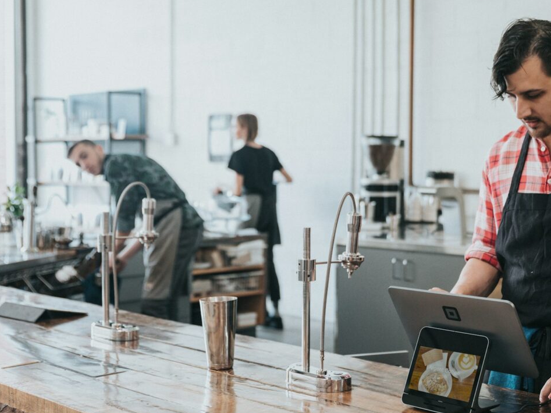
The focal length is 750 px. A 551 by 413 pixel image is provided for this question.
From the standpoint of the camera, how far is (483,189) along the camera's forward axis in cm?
220

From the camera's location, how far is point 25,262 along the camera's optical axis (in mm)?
4316

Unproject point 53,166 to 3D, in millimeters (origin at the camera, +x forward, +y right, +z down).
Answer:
(8548, -2480, -447)

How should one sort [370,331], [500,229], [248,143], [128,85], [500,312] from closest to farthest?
[500,312] < [500,229] < [370,331] < [248,143] < [128,85]

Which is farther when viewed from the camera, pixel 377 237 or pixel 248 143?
pixel 248 143

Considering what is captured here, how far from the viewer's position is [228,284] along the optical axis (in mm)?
5279

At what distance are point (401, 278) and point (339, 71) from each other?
255 centimetres

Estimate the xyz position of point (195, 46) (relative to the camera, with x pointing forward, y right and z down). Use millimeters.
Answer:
(7342, -780, -1556)

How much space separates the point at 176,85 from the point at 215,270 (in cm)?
291

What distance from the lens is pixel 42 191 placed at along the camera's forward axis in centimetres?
899

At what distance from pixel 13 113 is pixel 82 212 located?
1377 millimetres

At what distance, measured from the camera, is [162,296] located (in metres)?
4.45

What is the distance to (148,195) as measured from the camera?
2.35 meters

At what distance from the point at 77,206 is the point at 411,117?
4530 millimetres

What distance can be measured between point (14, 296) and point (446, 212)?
8.13 ft

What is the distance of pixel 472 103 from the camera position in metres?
5.05

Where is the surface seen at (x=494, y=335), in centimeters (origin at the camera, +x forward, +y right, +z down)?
(155, 46, 27)

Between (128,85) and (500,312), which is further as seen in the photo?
(128,85)

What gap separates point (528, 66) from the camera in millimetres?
1818

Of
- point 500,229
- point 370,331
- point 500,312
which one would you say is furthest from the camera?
point 370,331

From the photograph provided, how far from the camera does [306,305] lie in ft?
5.89

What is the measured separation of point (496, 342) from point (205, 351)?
91cm

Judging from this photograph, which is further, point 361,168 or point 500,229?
point 361,168
